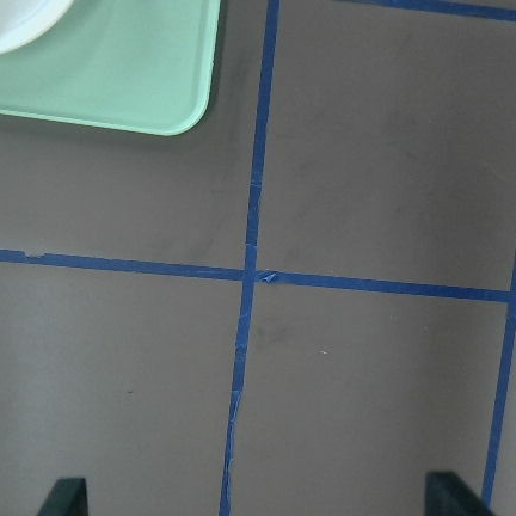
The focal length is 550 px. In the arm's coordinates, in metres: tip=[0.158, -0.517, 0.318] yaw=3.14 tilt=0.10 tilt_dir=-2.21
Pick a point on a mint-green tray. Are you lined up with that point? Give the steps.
Mint-green tray: at (126, 65)
Where the gripper would land: (208, 346)
Gap right in the image ≈ -0.062 m
Gap up in the image ≈ 0.233 m
Image right, in the arm's axes = (cos(yaw), sin(yaw)) = (cos(3.14), sin(3.14)) = (-1.000, 0.002)
Image up, in the arm's axes = (-sin(yaw), cos(yaw)) = (-0.002, -1.000)
Move = gap right * image right + gap up * image up = -0.062 * (-1.000, 0.002) + 0.233 * (-0.002, -1.000) = (0.062, -0.233) m
New position = tip + move = (0.158, -0.517) + (0.062, -0.233) = (0.220, -0.750) m
Length of the move = sqrt(0.062^2 + (-0.233)^2) = 0.241 m
Lined up (within 0.02 m)? 0.241 >= 0.02, so no
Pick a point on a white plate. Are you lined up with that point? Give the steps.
White plate: at (16, 23)
Where the gripper would land: (208, 346)
Gap right in the image ≈ -0.148 m
Gap up in the image ≈ 0.267 m
Image right, in the arm's axes = (cos(yaw), sin(yaw)) = (cos(3.14), sin(3.14)) = (-1.000, 0.002)
Image up, in the arm's axes = (-sin(yaw), cos(yaw)) = (-0.002, -1.000)
Move = gap right * image right + gap up * image up = -0.148 * (-1.000, 0.002) + 0.267 * (-0.002, -1.000) = (0.147, -0.267) m
New position = tip + move = (0.158, -0.517) + (0.147, -0.267) = (0.305, -0.784) m
Length of the move = sqrt(0.147^2 + (-0.267)^2) = 0.305 m
Lined up (within 0.02 m)? 0.305 >= 0.02, so no
